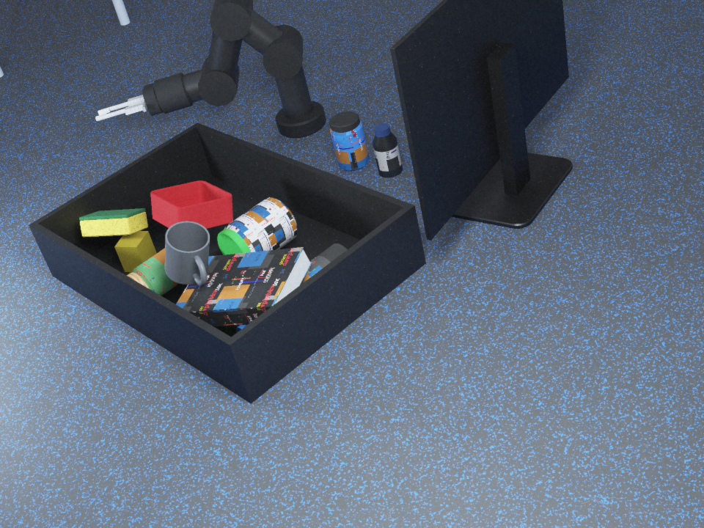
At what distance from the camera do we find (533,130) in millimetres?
2034

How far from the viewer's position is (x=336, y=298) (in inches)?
64.15

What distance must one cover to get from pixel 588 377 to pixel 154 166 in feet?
3.205

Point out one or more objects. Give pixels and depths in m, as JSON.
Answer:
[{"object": "sponge", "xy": [114, 222], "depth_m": 1.873}, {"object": "tray", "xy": [193, 213], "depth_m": 1.772}]

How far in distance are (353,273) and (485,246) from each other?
263 millimetres

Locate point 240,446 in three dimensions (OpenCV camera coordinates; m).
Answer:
(-0.162, 0.264, 1.503)

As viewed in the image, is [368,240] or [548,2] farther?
[548,2]

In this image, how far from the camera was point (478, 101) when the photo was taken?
1.714 metres

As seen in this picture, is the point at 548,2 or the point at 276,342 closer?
the point at 276,342

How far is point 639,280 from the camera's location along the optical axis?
5.309 feet

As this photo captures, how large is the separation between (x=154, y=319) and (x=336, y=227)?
0.392 meters

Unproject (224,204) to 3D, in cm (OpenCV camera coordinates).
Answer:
(-22.2, -10.3, 180.6)

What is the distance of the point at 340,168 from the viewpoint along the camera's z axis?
80.89 inches

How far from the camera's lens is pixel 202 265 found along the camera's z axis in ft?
5.441

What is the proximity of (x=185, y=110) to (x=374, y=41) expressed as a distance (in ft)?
1.592

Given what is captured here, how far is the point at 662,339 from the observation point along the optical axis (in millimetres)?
1504

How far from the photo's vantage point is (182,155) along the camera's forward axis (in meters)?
2.069

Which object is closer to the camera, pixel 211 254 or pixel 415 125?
pixel 415 125
